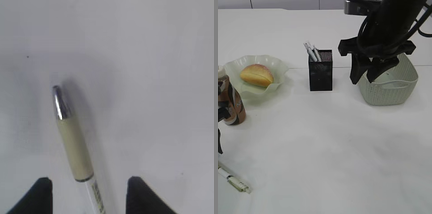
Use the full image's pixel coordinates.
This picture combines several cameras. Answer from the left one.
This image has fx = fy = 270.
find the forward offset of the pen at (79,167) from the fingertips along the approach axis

About 3.1 centimeters

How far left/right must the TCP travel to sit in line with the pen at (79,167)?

0.6 centimeters to the left

